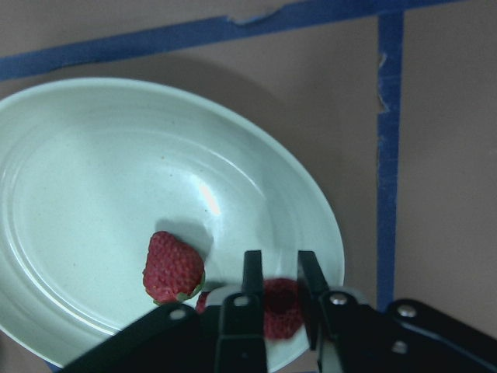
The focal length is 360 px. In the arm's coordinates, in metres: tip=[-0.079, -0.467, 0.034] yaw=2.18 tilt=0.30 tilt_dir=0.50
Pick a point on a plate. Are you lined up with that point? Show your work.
Plate: at (93, 170)
Spot straight below the gripper: (280, 273)
Error right in the image ≈ -0.091 m
Error up in the image ≈ 0.034 m
Image right, in the arm's axes = (cos(yaw), sin(yaw)) = (cos(2.18), sin(2.18)) = (-0.572, 0.820)
Image up, in the arm's axes = (-sin(yaw), cos(yaw)) = (-0.820, -0.572)
Move = error right × image right + error up × image up = -0.091 × (-0.572, 0.820) + 0.034 × (-0.820, -0.572) = (0.024, -0.094) m
Goal = tip + move = (-0.079, -0.467) + (0.024, -0.094) = (-0.055, -0.561) m
Distance to move = √(0.024² + (-0.094)²) = 0.097 m
Lined up (within 0.02 m)? 0.097 ≥ 0.02, so no
